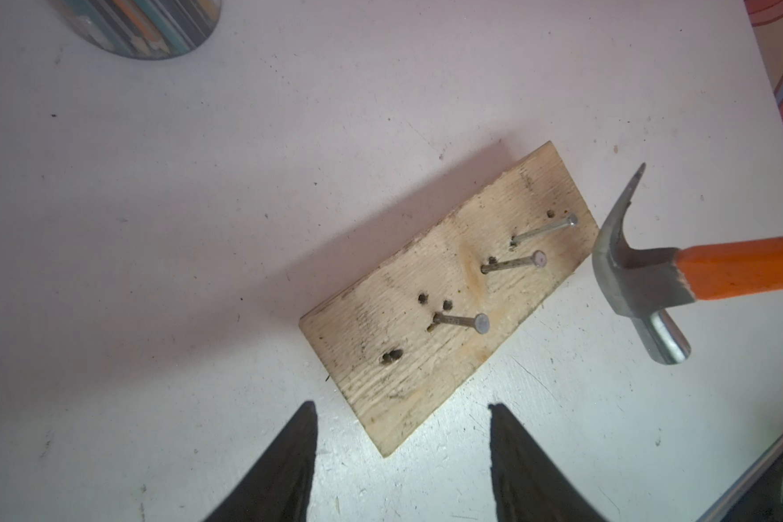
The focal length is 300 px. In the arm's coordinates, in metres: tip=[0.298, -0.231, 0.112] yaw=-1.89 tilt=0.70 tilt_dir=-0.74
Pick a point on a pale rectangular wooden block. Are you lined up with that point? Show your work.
Pale rectangular wooden block: at (373, 319)
Where the gripper would land if lowered straight down: (361, 376)
Error right in the picture ≈ 0.006 m
Error up in the picture ≈ 0.027 m
Picture right, in the arm's axes = (cos(yaw), sin(yaw)) = (cos(-1.89), sin(-1.89)) = (-0.314, -0.949)
Picture up, in the arm's axes = (-sin(yaw), cos(yaw)) = (0.949, -0.314)
Move = error right · picture right + error up · picture up = 0.006 · (-0.314, -0.949) + 0.027 · (0.949, -0.314) = (0.024, -0.014) m
Goal = tip + move = (0.298, -0.231) + (0.024, -0.014) = (0.322, -0.245) m
Length of the move = √(0.024² + (-0.014)²) = 0.028 m
Lined up (within 0.02 m)? 0.028 ≥ 0.02, so no
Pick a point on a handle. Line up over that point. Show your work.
Handle: at (742, 268)
Where the gripper would land if lowered straight down: (361, 376)
Error right in the picture ≈ 0.162 m
Error up in the picture ≈ 0.049 m
Picture right, in the arm's axes = (cos(yaw), sin(yaw)) = (cos(-1.89), sin(-1.89)) = (-0.314, -0.949)
Picture up, in the arm's axes = (-sin(yaw), cos(yaw)) = (0.949, -0.314)
Move = error right · picture right + error up · picture up = 0.162 · (-0.314, -0.949) + 0.049 · (0.949, -0.314) = (-0.004, -0.169) m
Goal = tip + move = (0.298, -0.231) + (-0.004, -0.169) = (0.294, -0.400) m
Length of the move = √((-0.004)² + (-0.169)²) = 0.169 m
Lined up already (within 0.02 m)? 0.169 ≥ 0.02, so no
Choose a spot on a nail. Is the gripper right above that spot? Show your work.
Nail: at (536, 261)
Where the gripper would land if lowered straight down: (361, 376)
Error right in the picture ≈ 0.093 m
Error up in the picture ≈ 0.057 m
Picture right, in the arm's axes = (cos(yaw), sin(yaw)) = (cos(-1.89), sin(-1.89)) = (-0.314, -0.949)
Picture up, in the arm's axes = (-sin(yaw), cos(yaw)) = (0.949, -0.314)
Move = error right · picture right + error up · picture up = 0.093 · (-0.314, -0.949) + 0.057 · (0.949, -0.314) = (0.025, -0.106) m
Goal = tip + move = (0.298, -0.231) + (0.025, -0.106) = (0.323, -0.337) m
Length of the move = √(0.025² + (-0.106)²) = 0.109 m
Lined up (within 0.02 m)? 0.109 ≥ 0.02, so no
